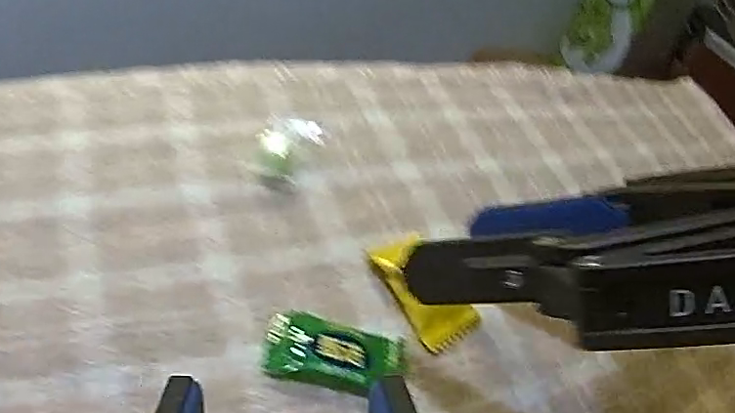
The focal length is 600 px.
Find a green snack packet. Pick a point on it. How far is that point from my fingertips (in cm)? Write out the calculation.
Where the fingertips would meet: at (286, 395), depth ~ 13.1 cm
Green snack packet: at (311, 350), depth ~ 19.4 cm
Forward = object depth - fingertip depth = 19.4 - 13.1 = 6.3 cm
Right of the fingertips ~ 0.8 cm
Down from the fingertips ~ 0.2 cm
Total distance = sqrt(forward**2 + right**2 + down**2) = sqrt(6.3**2 + 0.8**2 + 0.2**2) = 6.4 cm
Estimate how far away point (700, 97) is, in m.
0.42
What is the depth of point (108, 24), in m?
0.67
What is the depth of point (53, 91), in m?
0.26
